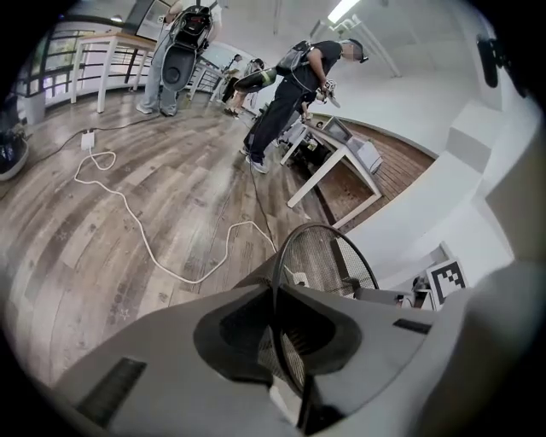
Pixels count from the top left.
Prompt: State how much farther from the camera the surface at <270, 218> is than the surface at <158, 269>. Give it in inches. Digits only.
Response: 23.7

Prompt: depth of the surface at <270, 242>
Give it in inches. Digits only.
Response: 32.5

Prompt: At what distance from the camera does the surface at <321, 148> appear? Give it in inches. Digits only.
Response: 79.9

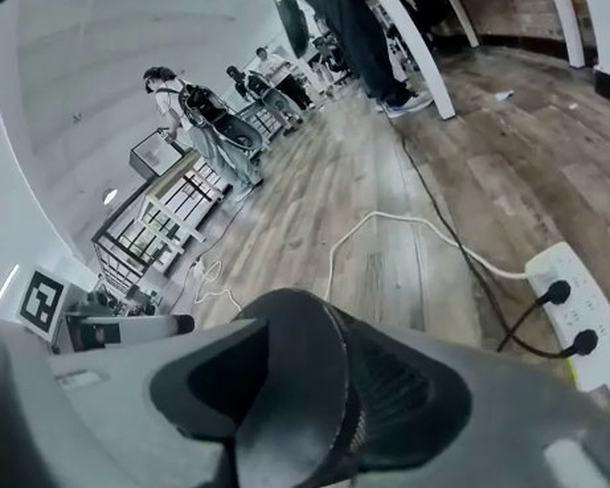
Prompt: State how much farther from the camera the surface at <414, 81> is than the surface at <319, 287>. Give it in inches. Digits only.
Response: 21.2

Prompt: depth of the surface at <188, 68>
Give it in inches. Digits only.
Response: 133.0

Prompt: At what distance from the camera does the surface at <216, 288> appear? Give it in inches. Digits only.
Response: 40.4

